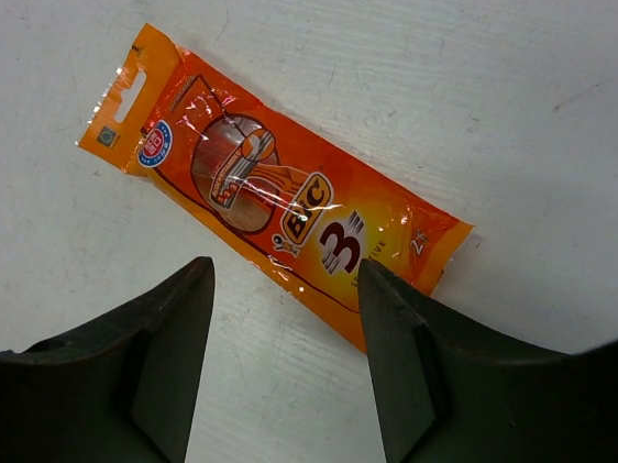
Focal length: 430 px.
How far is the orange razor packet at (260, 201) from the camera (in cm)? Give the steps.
Physical size: about 6.7 cm
Edge pixels: (232, 247), (307, 128)
Apparent size = sqrt((307 - 232)^2 + (247 - 128)^2) = 141 px
Depth = focal length * physical size / apparent size = 430 * 6.7 / 141 = 20.4 cm
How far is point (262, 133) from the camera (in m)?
0.203
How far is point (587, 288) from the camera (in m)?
0.179
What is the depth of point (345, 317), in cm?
19.2
